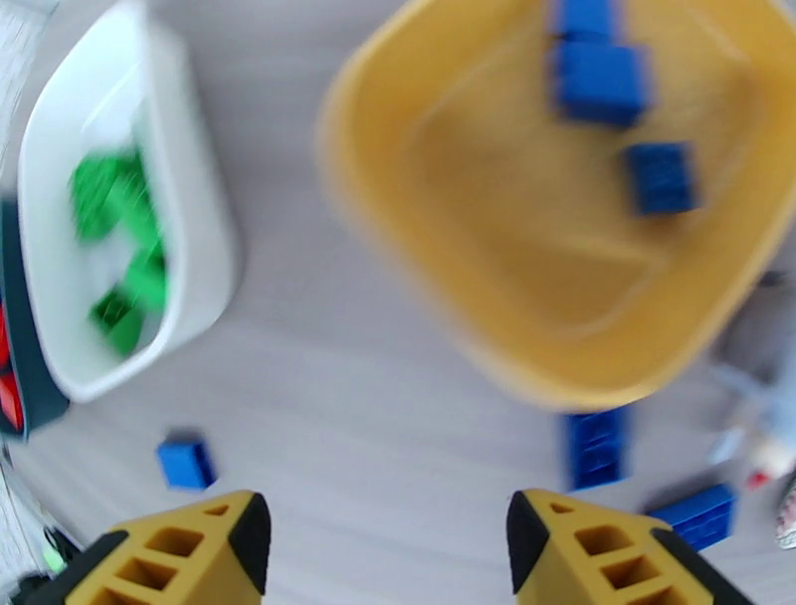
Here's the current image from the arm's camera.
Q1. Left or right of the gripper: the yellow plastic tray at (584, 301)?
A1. right

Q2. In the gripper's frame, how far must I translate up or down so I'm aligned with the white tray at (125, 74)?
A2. 5.5 inches up

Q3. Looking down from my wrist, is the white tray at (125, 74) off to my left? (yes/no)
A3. yes

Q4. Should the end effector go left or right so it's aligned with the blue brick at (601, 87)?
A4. right

